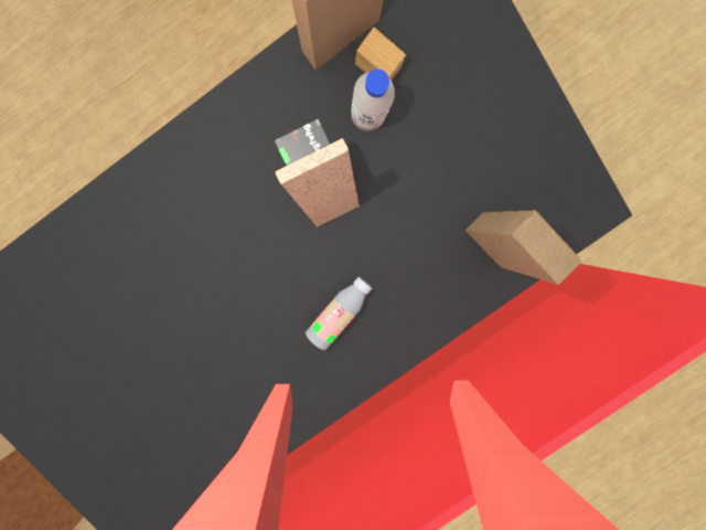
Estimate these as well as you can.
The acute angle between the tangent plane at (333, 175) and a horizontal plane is 75°.
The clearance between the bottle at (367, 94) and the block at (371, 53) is 2 cm.
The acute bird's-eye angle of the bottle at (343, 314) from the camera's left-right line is 50°.
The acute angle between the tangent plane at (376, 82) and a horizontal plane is 0°.
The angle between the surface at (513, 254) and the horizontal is 90°.
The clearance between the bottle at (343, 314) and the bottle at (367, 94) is 24 cm.
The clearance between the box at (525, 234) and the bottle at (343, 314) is 19 cm.
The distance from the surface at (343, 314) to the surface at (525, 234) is 29 cm.
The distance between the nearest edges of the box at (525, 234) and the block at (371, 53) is 26 cm.
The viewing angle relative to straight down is 8°.
